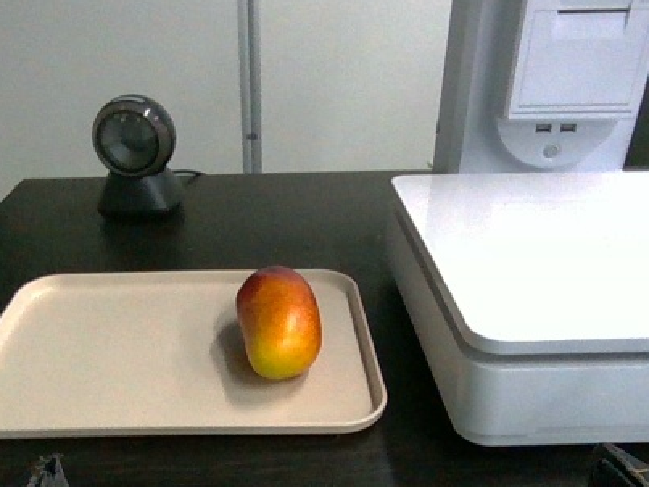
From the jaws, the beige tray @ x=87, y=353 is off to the left as seen in the photo.
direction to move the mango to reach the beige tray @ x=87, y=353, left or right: left
